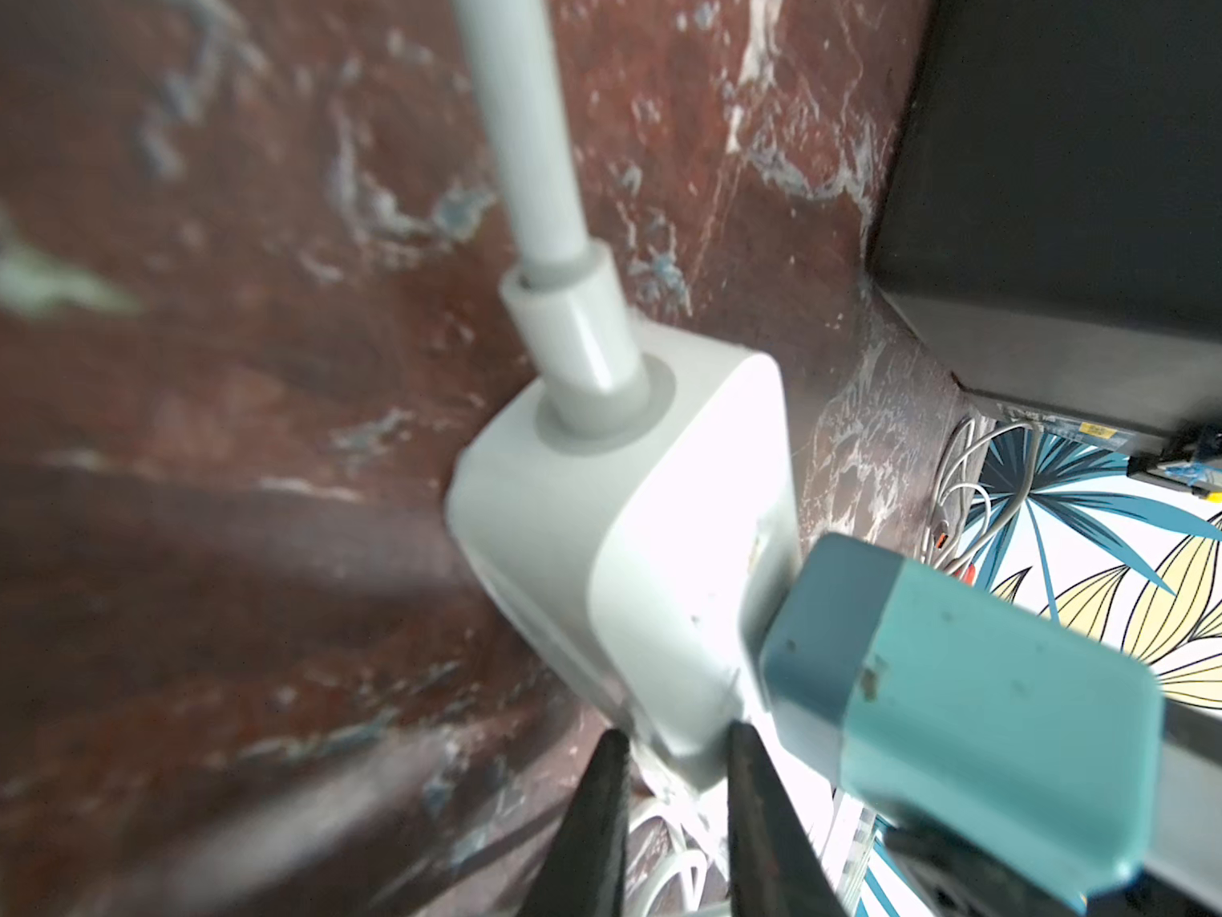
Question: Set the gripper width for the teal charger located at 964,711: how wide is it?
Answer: 3.0 cm wide.

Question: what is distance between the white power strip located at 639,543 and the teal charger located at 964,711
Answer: Roughly 4.7 cm in a straight line.

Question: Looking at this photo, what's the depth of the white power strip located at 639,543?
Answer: Its depth is about 5.8 cm.

